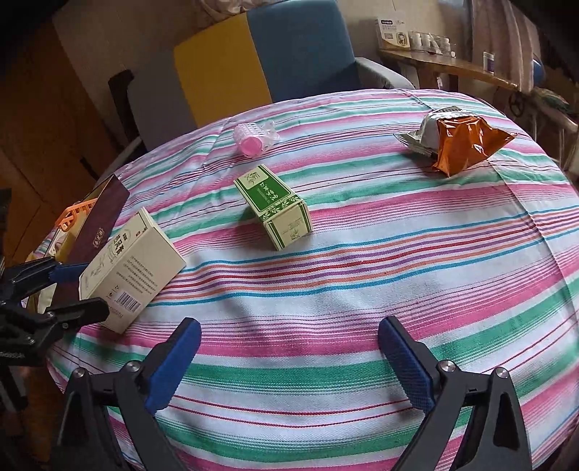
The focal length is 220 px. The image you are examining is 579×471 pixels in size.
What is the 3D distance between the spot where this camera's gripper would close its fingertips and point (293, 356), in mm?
26

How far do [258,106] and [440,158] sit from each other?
2.857ft

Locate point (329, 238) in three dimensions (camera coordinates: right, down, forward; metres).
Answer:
(0.028, -0.011, 0.151)

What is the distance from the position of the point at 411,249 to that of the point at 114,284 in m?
0.212

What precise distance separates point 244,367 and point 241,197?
155mm

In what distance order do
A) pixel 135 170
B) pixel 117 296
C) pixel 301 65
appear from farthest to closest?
pixel 301 65, pixel 135 170, pixel 117 296

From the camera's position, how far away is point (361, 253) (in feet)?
0.452

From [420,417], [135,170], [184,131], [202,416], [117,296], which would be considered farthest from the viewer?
[184,131]

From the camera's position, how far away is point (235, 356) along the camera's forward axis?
0.118m

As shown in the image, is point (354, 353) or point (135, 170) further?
point (135, 170)

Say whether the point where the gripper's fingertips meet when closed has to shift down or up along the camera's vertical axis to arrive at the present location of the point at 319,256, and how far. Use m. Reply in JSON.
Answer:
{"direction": "up", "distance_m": 0.035}

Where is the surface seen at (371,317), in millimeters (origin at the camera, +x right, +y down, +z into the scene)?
(45, 34, 112)

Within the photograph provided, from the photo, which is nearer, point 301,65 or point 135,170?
point 135,170

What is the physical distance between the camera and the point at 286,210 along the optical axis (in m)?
0.136

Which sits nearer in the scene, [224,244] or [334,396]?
[334,396]

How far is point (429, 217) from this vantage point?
13.8 centimetres

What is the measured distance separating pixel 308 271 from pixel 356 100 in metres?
0.317

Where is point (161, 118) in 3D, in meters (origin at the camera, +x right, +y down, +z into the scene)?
(-0.630, -0.670, 0.813)

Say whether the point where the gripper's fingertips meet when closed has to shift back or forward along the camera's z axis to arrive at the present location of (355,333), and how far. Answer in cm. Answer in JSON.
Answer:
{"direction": "back", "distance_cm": 2.0}

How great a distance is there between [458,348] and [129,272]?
0.218m

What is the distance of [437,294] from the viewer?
0.351ft

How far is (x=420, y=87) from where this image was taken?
0.513 m

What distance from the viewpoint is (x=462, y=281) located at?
0.346ft

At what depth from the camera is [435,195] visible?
14.8 cm

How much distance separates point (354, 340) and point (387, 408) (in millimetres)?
42

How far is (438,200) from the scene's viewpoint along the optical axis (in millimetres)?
144

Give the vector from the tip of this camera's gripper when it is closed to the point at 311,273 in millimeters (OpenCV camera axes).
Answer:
(13, -24, 9)
